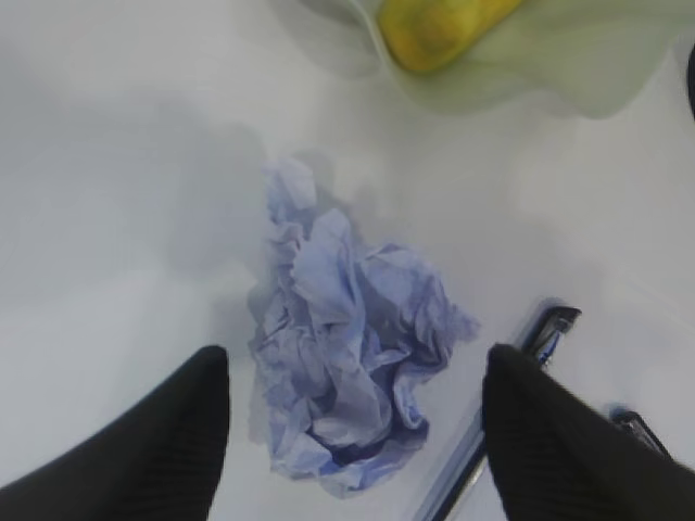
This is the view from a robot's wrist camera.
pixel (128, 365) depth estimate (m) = 0.18
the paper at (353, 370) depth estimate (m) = 0.15
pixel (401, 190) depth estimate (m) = 0.22
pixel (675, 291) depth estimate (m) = 0.27
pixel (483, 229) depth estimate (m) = 0.23
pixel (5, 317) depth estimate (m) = 0.17
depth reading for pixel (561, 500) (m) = 0.08
